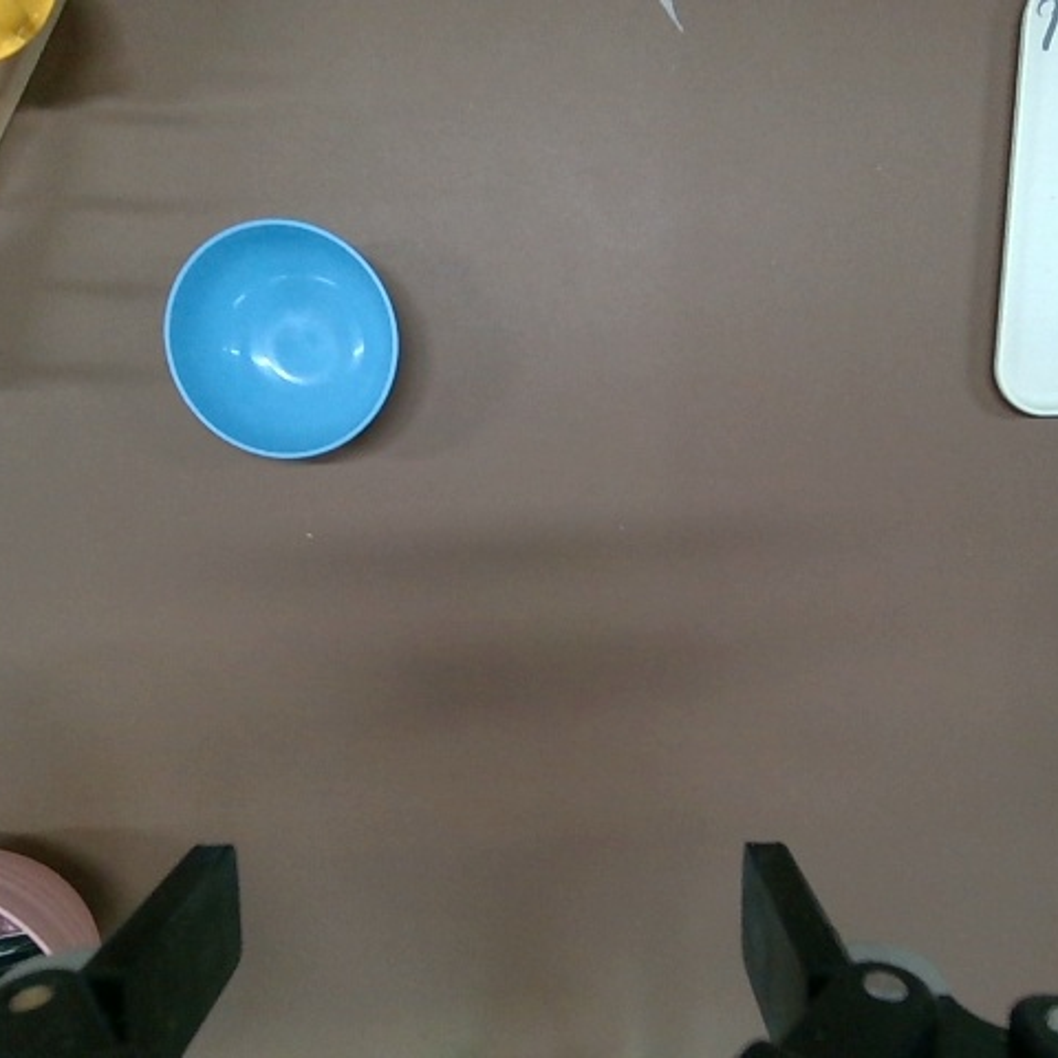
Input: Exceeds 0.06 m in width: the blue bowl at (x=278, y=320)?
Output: yes
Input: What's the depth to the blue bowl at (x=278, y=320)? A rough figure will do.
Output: 0.52 m
